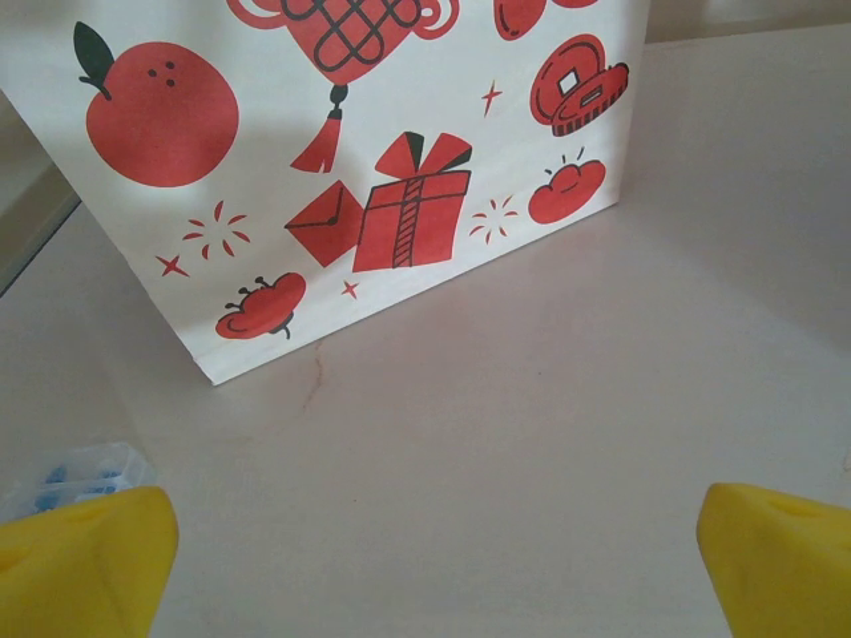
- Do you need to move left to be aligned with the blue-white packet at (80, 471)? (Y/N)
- Y
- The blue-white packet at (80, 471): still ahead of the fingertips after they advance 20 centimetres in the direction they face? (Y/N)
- N
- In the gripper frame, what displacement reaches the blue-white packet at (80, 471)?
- left 12.2 centimetres, down 5.4 centimetres and forward 6.9 centimetres
